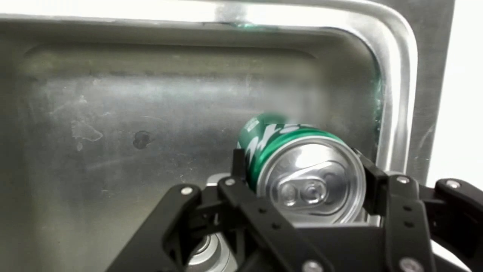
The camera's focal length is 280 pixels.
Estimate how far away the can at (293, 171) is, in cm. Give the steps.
Physical size ≈ 6.7 cm
Edges: (245, 155), (364, 195)
Size in pixels = √((364 − 245)² + (195 − 155)²) = 126 px
Depth = focal length × physical size ÷ size in pixels = 280 × 6.7 ÷ 126 = 14.9 cm
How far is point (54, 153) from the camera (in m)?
0.332
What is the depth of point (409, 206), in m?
0.095
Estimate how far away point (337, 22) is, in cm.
21.8
